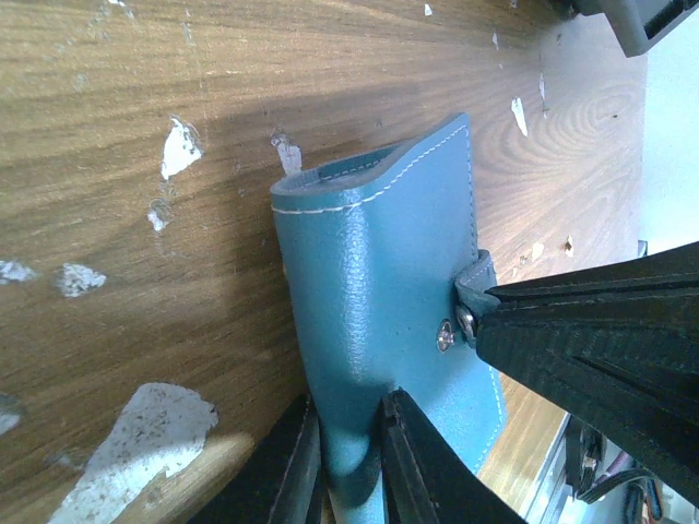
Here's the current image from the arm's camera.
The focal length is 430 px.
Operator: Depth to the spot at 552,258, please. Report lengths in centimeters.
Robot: 24.0 centimeters.
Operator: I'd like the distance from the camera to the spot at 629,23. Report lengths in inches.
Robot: 7.7 inches.
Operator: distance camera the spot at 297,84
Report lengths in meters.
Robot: 0.088 meters.
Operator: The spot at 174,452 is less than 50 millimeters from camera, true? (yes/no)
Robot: No.
